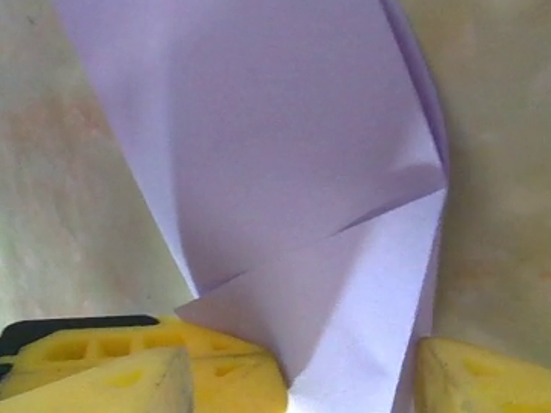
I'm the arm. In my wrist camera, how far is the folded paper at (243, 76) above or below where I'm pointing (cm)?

up by 3.1

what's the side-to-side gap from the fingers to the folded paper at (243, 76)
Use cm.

left by 1.2

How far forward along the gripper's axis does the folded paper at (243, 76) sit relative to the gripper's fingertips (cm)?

5.2

